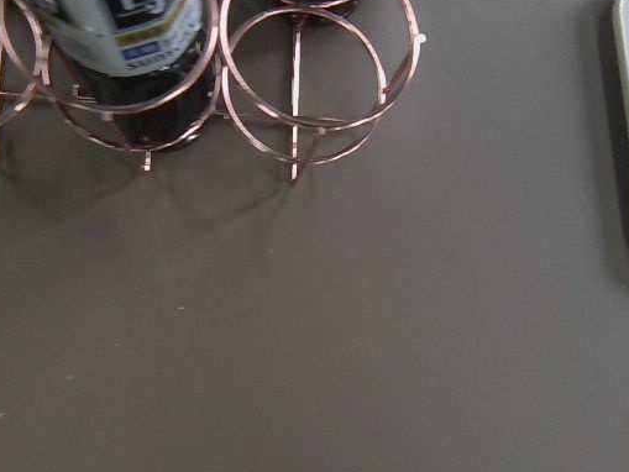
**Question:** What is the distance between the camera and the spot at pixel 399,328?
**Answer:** Somewhere near 35.4 cm.

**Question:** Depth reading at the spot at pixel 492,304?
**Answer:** That's 36.5 cm.

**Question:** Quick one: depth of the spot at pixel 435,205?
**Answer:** I'd say 36.7 cm.

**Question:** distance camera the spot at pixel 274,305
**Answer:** Roughly 34.4 cm.

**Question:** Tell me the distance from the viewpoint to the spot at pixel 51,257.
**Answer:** The spot at pixel 51,257 sits about 32.7 cm away.

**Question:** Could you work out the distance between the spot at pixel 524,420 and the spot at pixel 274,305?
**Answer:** Just about 17.2 cm.

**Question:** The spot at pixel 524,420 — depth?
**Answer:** I'd say 36.0 cm.

